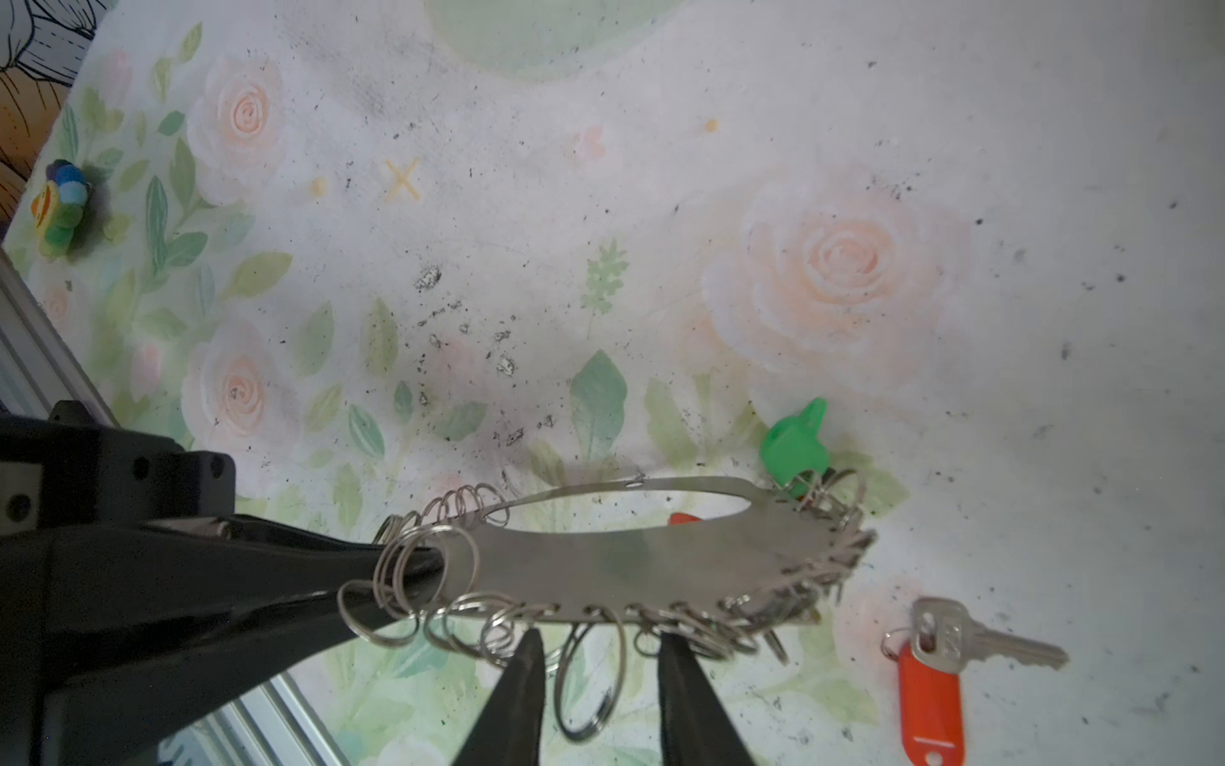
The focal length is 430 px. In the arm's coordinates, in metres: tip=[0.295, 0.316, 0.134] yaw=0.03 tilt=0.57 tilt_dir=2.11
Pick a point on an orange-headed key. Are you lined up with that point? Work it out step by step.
Orange-headed key: pixel (933, 735)
Going straight down, the gripper lands at: (669, 520)
Offset right in the image ≈ 0.107 m
Offset up in the image ≈ -0.073 m
Image right, in the arm's axes = (cos(yaw), sin(yaw)) = (cos(0.03), sin(0.03)) = (1.000, 0.030)
Image up, in the arm's axes = (-sin(yaw), cos(yaw)) = (-0.030, 1.000)
Move = offset right · image right + offset up · image up = 0.107 · (1.000, 0.030) + (-0.073) · (-0.030, 1.000) = (0.109, -0.070) m
Goal = tip + move = (0.295, 0.316) + (0.109, -0.070) = (0.404, 0.246) m
Length of the move = √(0.109² + (-0.070)²) = 0.130 m
Lined up (within 0.02 m)? 0.130 ≥ 0.02, so no
